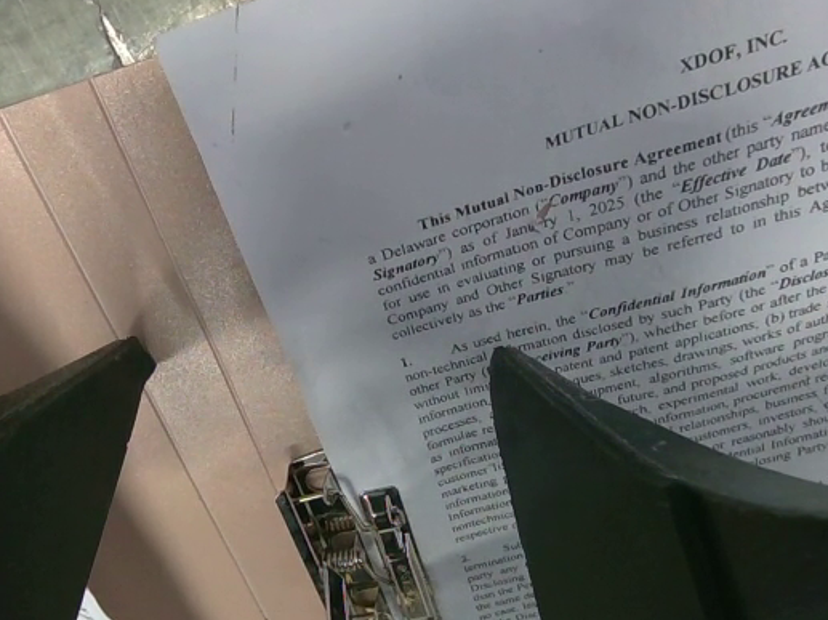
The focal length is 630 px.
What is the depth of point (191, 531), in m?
0.17
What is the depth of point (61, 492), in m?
0.11
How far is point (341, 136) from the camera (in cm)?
12.8
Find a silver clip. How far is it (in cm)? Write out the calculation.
Pixel: (359, 553)
Endpoints: (311, 575), (412, 539)
Apparent span = sqrt((412 - 311)**2 + (575 - 539)**2) = 107 px
Real span ~ 3.0 cm
Depth = focal length * real span / apparent span = 630 * 3.0 / 107 = 17.7 cm
